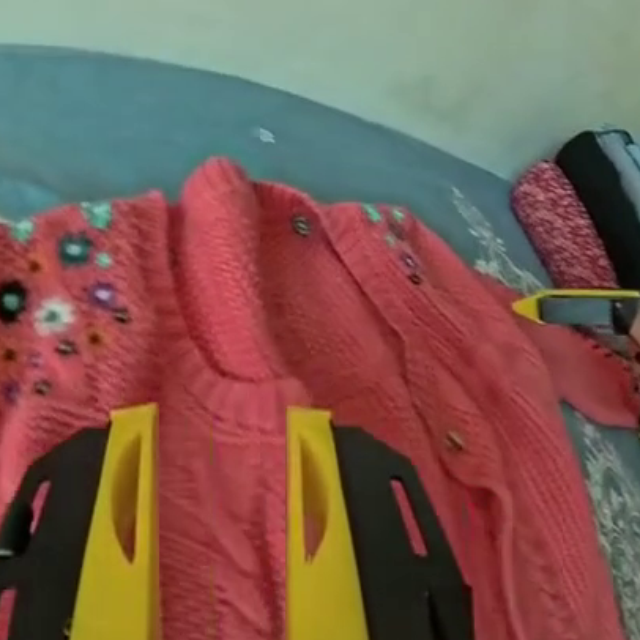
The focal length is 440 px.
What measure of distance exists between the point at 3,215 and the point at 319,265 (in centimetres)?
23.1

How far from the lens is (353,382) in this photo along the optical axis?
30.6cm

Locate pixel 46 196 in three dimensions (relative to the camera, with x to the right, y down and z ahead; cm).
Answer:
(-17.7, -9.4, 26.2)

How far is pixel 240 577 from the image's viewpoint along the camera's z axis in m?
0.186

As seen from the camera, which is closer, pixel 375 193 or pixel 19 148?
pixel 19 148

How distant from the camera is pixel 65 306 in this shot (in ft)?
0.676

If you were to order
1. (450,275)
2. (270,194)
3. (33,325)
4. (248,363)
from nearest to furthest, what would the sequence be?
(33,325)
(248,363)
(270,194)
(450,275)

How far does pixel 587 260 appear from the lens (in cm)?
66.4

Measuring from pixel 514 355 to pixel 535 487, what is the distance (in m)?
0.127

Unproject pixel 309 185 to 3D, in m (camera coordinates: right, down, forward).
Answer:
(-0.006, -0.130, 0.431)

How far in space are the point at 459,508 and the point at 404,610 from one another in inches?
10.21

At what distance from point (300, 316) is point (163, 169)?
0.160 metres

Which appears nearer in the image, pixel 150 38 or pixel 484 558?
pixel 484 558

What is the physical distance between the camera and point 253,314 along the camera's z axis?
0.878 feet

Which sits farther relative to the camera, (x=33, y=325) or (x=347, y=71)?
(x=347, y=71)

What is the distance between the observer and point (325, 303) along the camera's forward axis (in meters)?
0.334

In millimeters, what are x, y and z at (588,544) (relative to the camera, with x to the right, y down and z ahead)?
(274, 194, 360)

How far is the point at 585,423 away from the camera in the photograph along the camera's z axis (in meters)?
0.534

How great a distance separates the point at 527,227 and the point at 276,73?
0.480 m

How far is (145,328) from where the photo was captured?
0.227m

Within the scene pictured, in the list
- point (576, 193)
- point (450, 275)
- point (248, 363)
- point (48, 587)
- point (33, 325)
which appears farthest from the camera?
point (576, 193)

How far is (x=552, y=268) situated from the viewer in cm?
71.1

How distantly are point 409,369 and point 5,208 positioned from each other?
0.310m
